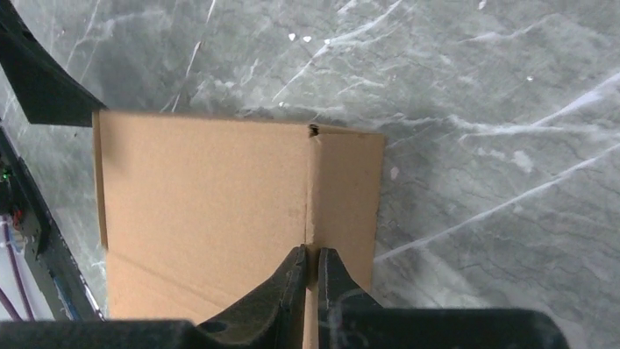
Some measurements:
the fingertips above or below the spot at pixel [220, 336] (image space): above
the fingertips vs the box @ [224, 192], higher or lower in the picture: lower
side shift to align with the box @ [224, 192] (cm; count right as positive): -4.3
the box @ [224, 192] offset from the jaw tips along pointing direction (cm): 3.5
